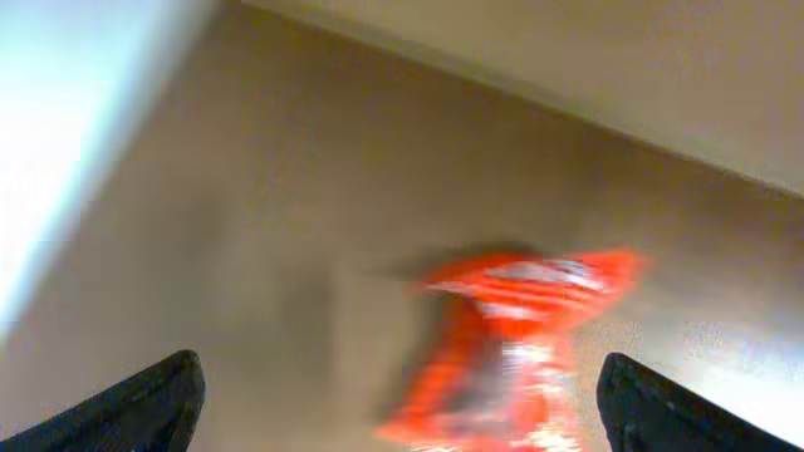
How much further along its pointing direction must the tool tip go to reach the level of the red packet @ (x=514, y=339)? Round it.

12 cm

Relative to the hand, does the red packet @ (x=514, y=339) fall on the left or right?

right

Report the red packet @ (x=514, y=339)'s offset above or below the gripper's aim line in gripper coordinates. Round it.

down 9 cm

